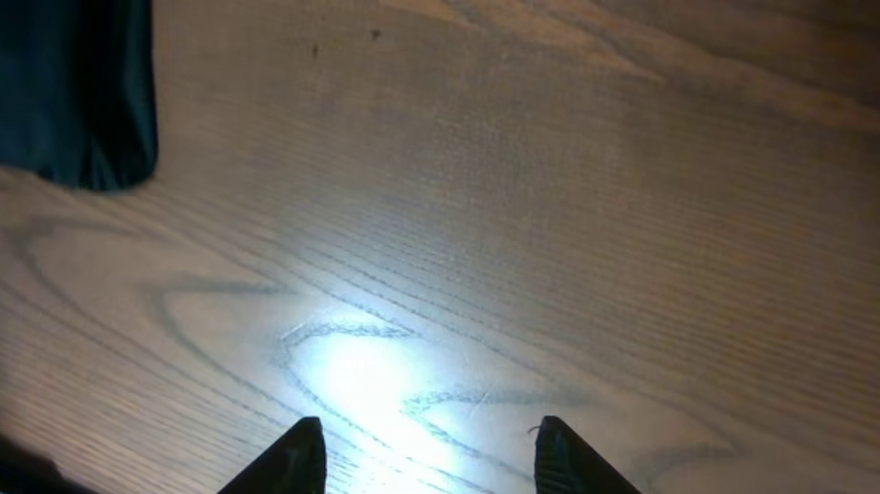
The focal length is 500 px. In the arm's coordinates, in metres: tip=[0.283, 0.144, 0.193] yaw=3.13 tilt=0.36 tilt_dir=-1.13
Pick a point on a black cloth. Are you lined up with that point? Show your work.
Black cloth: pixel (46, 59)
Where the gripper would land: (488, 298)
Gap right in the image ≈ -0.291 m
Gap up in the image ≈ 0.150 m
Image right, in the arm's axes = (cos(yaw), sin(yaw)) = (cos(3.13), sin(3.13)) = (-1.000, 0.012)
Image up, in the arm's axes = (-sin(yaw), cos(yaw)) = (-0.012, -1.000)
Move = gap right × image right + gap up × image up = -0.291 × (-1.000, 0.012) + 0.150 × (-0.012, -1.000) = (0.289, -0.153) m
New position = tip + move = (0.283, 0.144) + (0.289, -0.153) = (0.572, -0.009) m
Length of the move = √(0.289² + (-0.153)²) = 0.327 m
Lined up (within 0.02 m)? 0.327 ≥ 0.02, so no
